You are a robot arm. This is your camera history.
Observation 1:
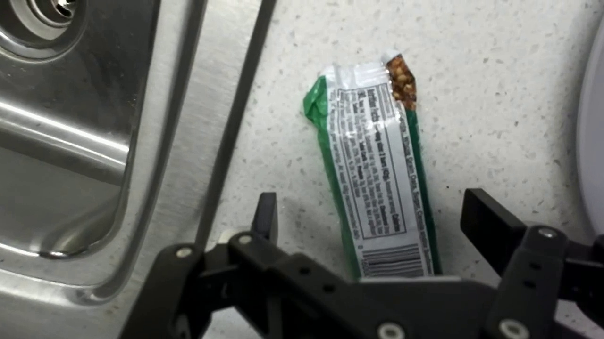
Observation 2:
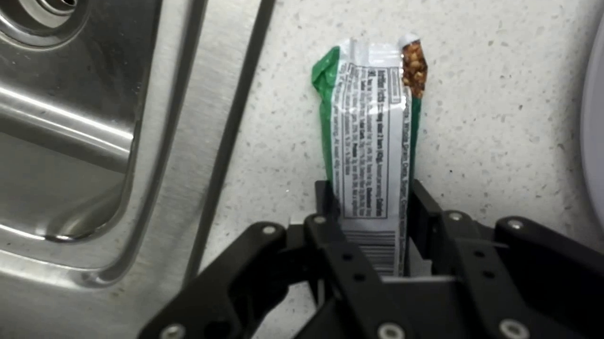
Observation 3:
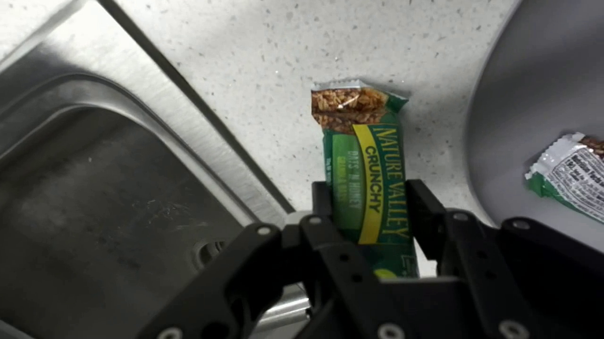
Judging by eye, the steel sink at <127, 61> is 205 millimetres from the camera.
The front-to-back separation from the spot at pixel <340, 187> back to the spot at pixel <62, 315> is 448 millimetres.
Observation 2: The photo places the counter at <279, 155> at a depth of 174 millimetres.
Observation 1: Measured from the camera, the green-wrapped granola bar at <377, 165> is 142 millimetres away.
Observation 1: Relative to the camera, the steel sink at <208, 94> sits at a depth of 162 millimetres.
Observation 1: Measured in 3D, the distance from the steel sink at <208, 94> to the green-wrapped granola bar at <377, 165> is 85 millimetres.
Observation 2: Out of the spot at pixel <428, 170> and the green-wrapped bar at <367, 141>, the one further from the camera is the spot at pixel <428, 170>.
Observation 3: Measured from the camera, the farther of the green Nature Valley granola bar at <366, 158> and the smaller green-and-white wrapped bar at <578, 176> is the smaller green-and-white wrapped bar.
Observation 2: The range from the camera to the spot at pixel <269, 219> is 186 millimetres.
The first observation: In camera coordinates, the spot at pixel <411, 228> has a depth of 149 millimetres.
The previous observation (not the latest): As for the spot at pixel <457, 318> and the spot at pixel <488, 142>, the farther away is the spot at pixel <488, 142>.
